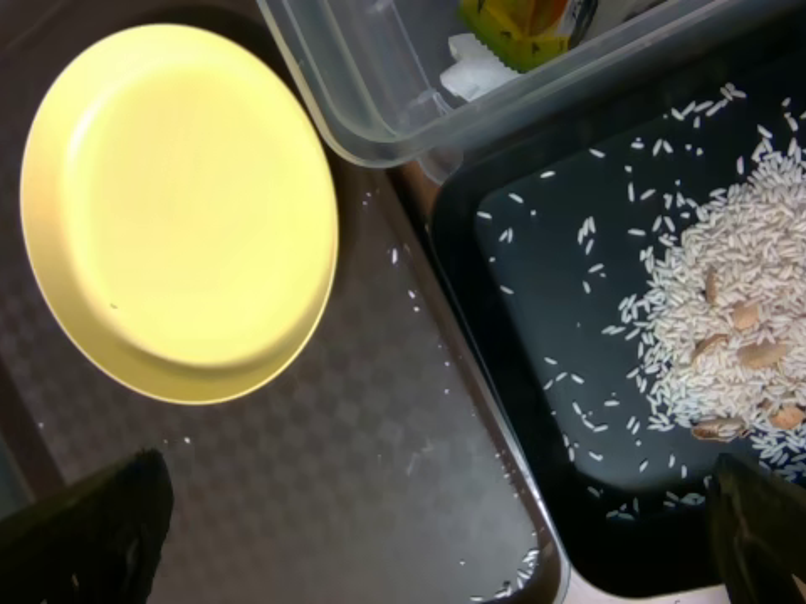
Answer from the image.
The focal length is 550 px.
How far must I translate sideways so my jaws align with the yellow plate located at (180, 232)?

Centering the tool tip on the yellow plate located at (180, 232) calls for a sideways translation of 0.134m left.

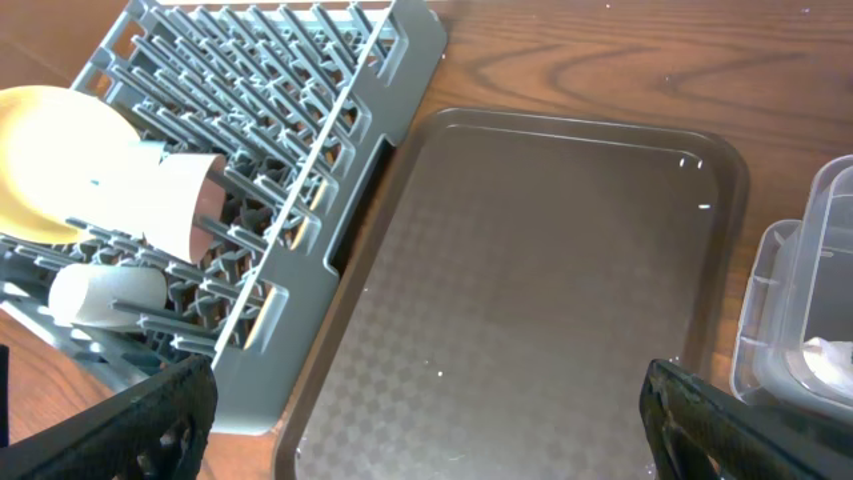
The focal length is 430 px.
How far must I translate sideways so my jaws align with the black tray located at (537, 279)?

Centering the tool tip on the black tray located at (537, 279) calls for a sideways translation of 0.095m right.

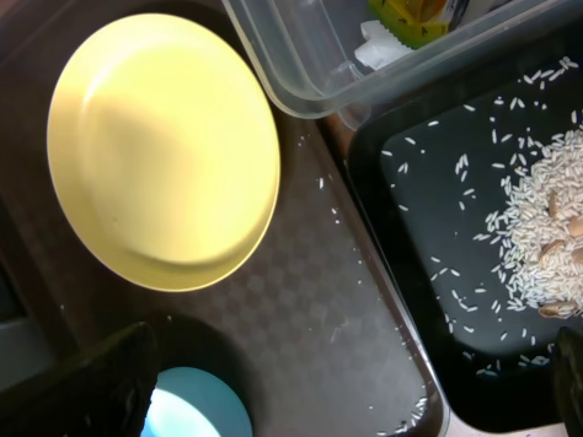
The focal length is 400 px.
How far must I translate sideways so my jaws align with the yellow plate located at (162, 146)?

Centering the tool tip on the yellow plate located at (162, 146) calls for a sideways translation of 0.135m left.

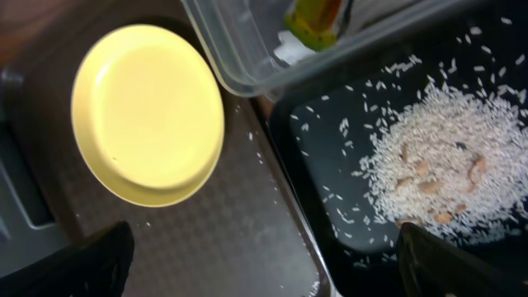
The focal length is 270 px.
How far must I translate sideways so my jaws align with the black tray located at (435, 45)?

Centering the tool tip on the black tray located at (435, 45) calls for a sideways translation of 0.137m right.

